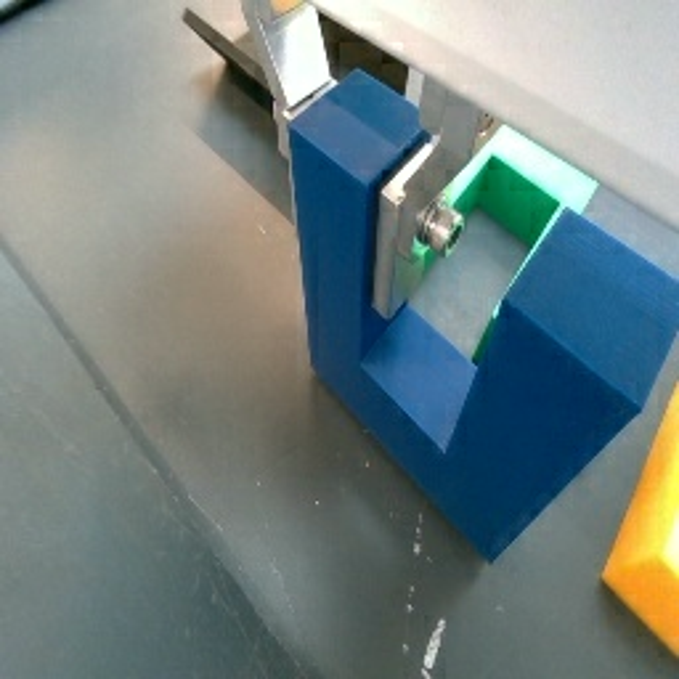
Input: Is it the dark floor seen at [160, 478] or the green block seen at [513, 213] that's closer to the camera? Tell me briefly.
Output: It looks like the dark floor is nearer.
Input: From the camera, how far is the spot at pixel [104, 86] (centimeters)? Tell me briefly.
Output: 28.7 cm, roughly.
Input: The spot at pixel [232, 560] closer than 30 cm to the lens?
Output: yes
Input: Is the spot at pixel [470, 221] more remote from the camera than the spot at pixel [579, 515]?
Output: yes
